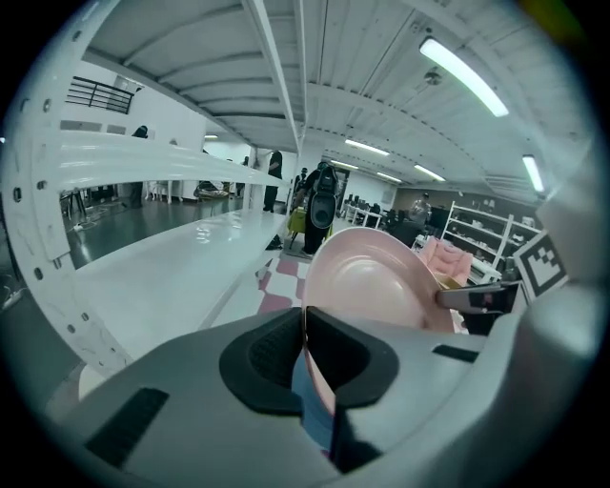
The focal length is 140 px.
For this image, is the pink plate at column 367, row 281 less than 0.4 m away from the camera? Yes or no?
Yes
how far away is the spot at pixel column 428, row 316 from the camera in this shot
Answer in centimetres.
16
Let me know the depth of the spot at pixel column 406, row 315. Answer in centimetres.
16
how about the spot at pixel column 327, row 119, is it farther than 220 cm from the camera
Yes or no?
Yes
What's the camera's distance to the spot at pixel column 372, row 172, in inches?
188
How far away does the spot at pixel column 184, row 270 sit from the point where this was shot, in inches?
17
